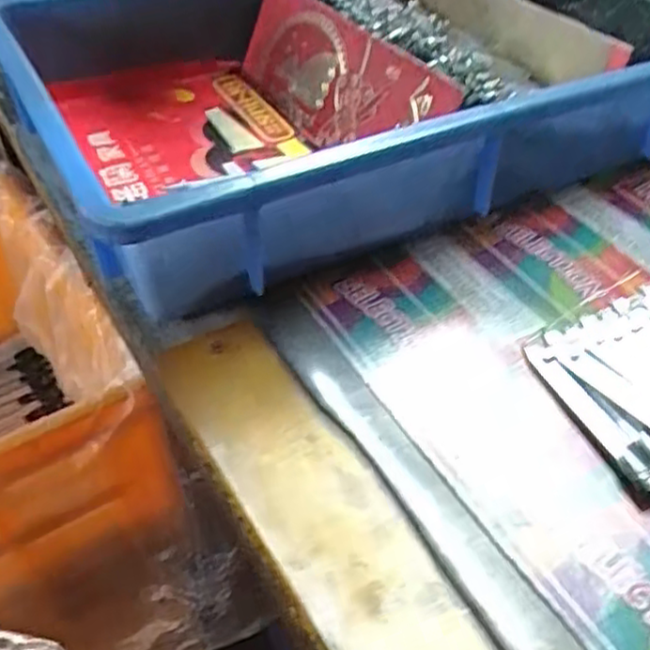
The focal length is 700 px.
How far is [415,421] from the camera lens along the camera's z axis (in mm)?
314

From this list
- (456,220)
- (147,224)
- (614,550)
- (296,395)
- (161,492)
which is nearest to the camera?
(614,550)

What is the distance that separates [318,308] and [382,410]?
0.08m

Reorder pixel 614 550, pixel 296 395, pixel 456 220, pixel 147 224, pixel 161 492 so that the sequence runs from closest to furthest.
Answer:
pixel 614 550
pixel 147 224
pixel 296 395
pixel 456 220
pixel 161 492

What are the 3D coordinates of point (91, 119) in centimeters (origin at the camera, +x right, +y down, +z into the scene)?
(-16.6, -14.6, 51.6)

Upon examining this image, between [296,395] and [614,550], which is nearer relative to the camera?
[614,550]

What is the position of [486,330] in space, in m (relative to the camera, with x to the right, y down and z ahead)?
(0.084, 0.003, 0.360)

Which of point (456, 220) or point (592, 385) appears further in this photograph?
point (456, 220)

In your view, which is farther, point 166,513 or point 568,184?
point 166,513

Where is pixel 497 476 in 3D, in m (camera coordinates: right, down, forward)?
(0.074, 0.065, 0.296)

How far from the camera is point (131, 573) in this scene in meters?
0.59

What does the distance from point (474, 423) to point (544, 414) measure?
0.04 m

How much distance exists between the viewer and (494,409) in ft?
1.05

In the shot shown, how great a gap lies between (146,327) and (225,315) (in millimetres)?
41

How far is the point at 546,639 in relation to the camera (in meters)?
0.24

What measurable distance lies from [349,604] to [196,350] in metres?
0.15

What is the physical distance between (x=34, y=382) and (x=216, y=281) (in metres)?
0.51

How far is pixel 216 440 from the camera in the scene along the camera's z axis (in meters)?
0.31

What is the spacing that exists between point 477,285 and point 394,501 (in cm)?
15.1

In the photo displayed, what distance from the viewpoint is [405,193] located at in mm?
378

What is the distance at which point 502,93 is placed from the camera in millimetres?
390

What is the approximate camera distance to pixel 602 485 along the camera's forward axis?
29.4cm

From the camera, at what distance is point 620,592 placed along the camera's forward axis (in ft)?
0.84
